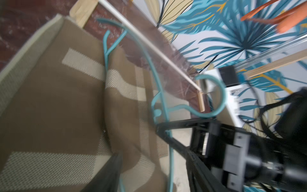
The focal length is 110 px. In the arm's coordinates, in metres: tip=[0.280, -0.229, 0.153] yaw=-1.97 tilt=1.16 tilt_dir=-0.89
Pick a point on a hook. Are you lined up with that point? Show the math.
Hook: at (224, 95)
Going straight down, the gripper lands at: (100, 155)
Error right in the picture: about 0.083 m
Error up in the picture: about 0.066 m
Picture right, in the arm's axes = (cos(yaw), sin(yaw)) = (cos(-1.97), sin(-1.97)) = (-0.389, -0.921)
Picture up, in the arm's axes = (-sin(yaw), cos(yaw)) = (0.921, -0.389)
Move = error right * picture right + error up * picture up = 0.083 * (-0.389, -0.921) + 0.066 * (0.921, -0.389) = (0.028, -0.102) m
New position = tip + move = (0.280, -0.229) + (0.028, -0.102) = (0.308, -0.331) m
Length of the move = sqrt(0.028^2 + (-0.102)^2) = 0.106 m
Lined up (within 0.02 m)? 0.106 >= 0.02, so no
